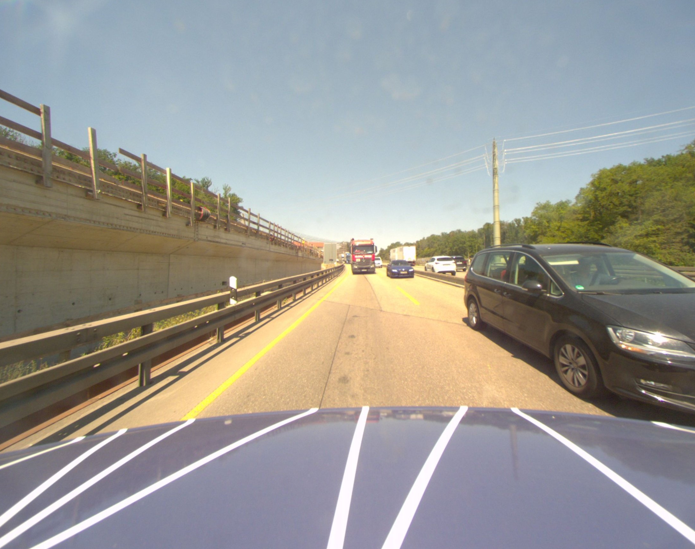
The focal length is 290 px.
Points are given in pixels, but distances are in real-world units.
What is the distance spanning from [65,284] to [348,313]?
7.52 metres

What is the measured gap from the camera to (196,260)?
14120 millimetres

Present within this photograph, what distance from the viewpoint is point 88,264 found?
871 centimetres

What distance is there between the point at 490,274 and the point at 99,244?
9.96 meters

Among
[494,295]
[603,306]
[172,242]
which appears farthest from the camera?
[172,242]

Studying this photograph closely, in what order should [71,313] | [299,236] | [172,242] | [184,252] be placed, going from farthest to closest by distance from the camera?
[299,236]
[184,252]
[172,242]
[71,313]

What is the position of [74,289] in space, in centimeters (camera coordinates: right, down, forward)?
(-728, 37, 831)

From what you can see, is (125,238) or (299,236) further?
(299,236)

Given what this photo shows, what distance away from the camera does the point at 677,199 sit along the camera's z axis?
46409 millimetres

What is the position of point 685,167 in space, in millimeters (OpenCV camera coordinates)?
(69531, -21920, 54190)

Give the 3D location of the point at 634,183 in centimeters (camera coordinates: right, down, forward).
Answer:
(5980, -1879, 5569)

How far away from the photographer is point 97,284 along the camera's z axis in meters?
9.00

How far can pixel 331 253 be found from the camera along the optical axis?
2813 cm

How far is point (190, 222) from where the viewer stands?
11433 millimetres

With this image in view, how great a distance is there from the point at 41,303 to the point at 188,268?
603cm

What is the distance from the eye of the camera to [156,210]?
987 centimetres

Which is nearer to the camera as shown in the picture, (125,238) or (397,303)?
(125,238)

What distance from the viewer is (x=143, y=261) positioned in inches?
424

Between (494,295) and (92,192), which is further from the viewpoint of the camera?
(92,192)

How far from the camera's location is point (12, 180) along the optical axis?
5.94m

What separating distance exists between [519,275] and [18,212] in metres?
9.52

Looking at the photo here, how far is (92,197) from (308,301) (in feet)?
24.1

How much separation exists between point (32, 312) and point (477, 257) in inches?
406
